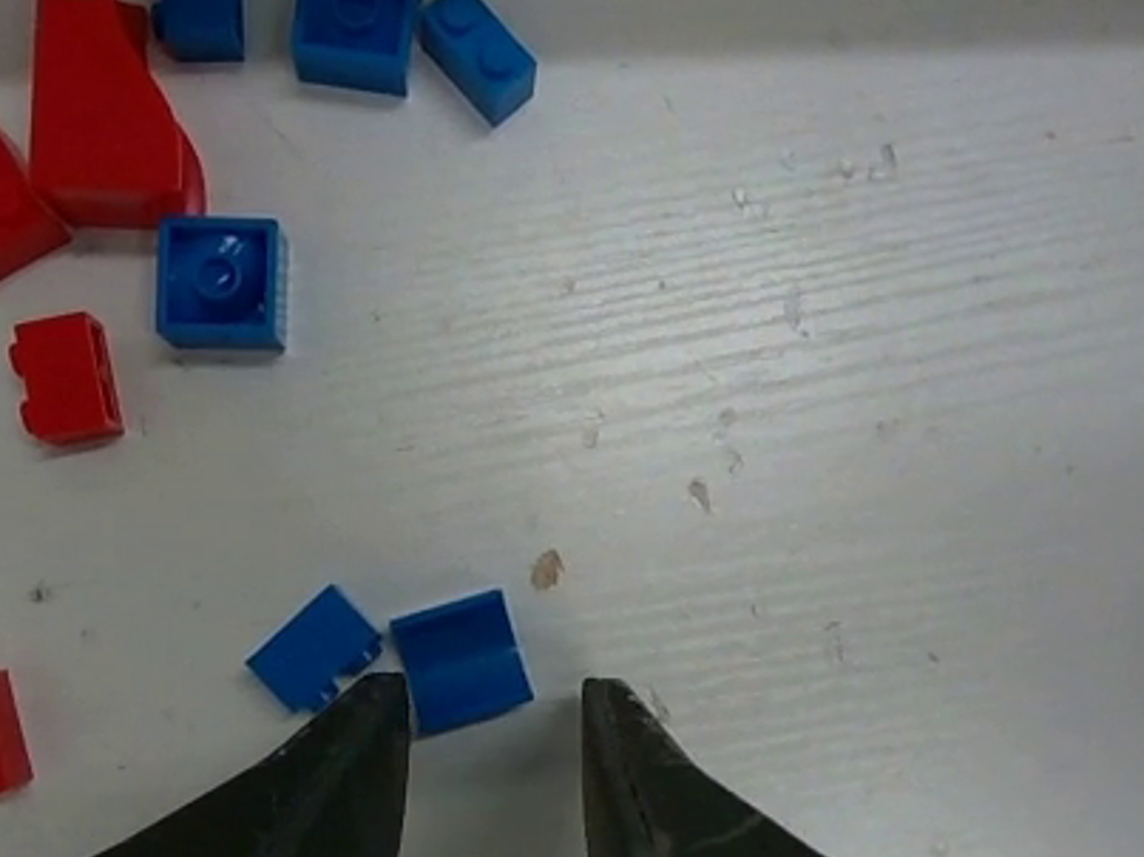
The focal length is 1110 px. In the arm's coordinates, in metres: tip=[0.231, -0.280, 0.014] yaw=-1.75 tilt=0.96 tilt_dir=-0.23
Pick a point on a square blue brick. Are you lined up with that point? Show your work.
Square blue brick: at (222, 282)
Where the gripper would land if it went straight down: (507, 701)
Gap right in the picture ≈ -0.038 m
Gap up in the picture ≈ 0.057 m
Picture right, in the arm's axes = (cos(yaw), sin(yaw)) = (cos(-1.75), sin(-1.75)) = (-0.178, -0.984)
Picture up, in the arm's axes = (-sin(yaw), cos(yaw)) = (0.984, -0.178)
Move = gap right × picture right + gap up × picture up = -0.038 × (-0.178, -0.984) + 0.057 × (0.984, -0.178) = (0.063, 0.027) m
New position = tip + move = (0.231, -0.280) + (0.063, 0.027) = (0.294, -0.253) m
Distance to move = √(0.063² + 0.027²) = 0.069 m
Lined up (within 0.02 m)? 0.069 ≥ 0.02, so no
